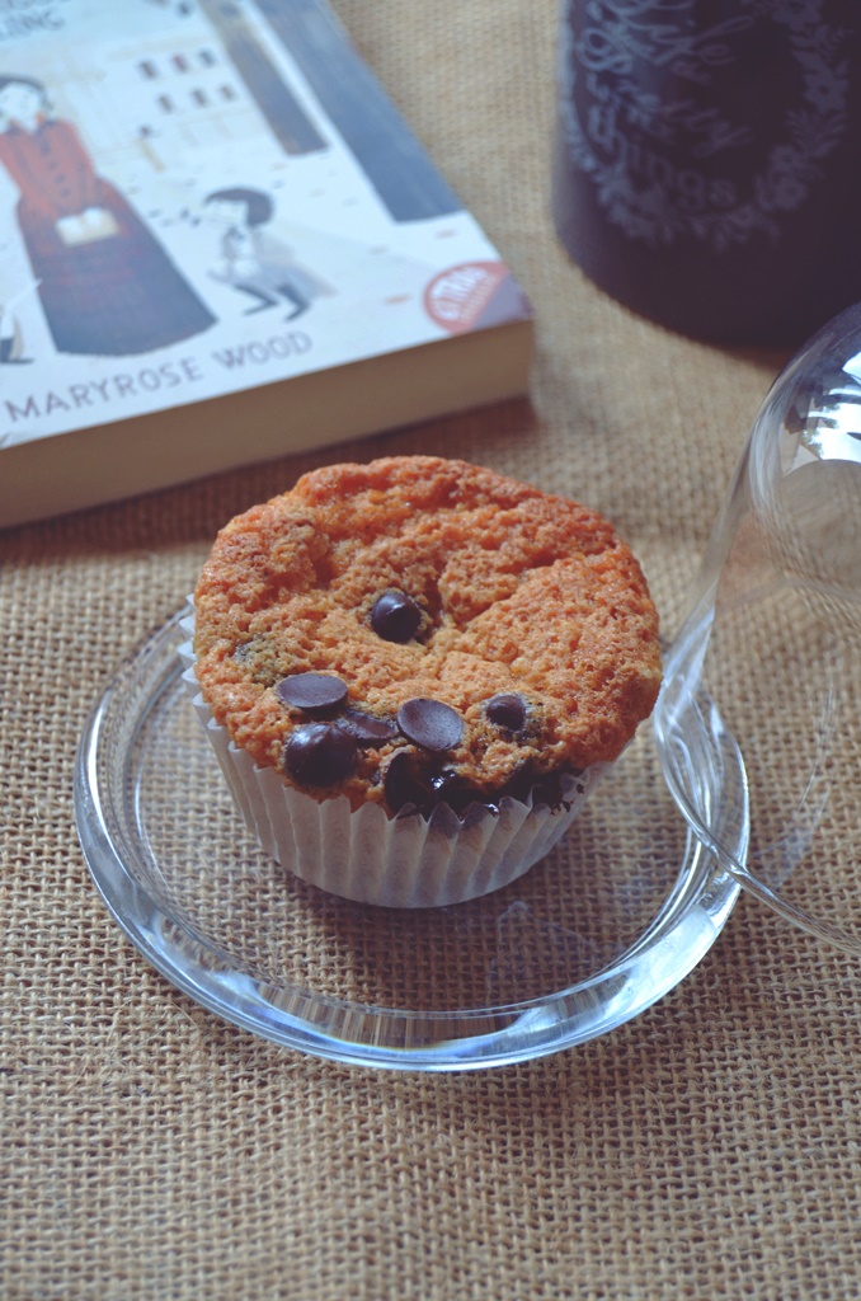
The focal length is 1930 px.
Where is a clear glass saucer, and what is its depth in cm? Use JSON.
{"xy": [367, 952], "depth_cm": 29.8}
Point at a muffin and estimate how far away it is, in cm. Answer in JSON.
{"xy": [419, 671], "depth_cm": 28.9}
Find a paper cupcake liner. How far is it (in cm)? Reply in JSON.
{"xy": [382, 836], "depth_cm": 28.1}
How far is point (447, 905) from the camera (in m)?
0.30
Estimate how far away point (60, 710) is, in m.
0.33
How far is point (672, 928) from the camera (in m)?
0.30
